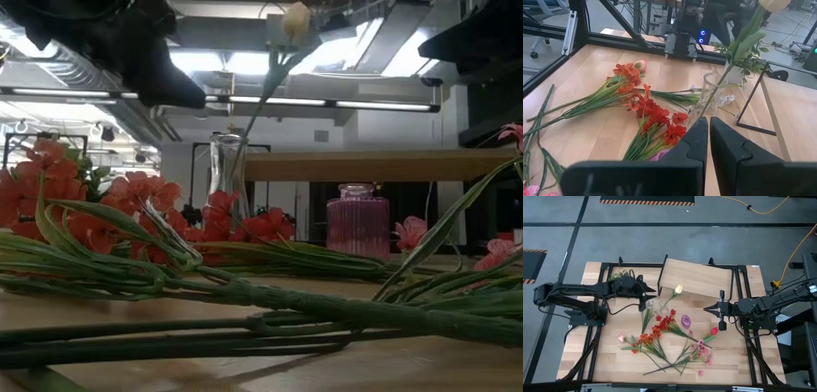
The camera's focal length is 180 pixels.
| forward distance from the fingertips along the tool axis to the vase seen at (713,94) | 20 centimeters |
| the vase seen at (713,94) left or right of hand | right |
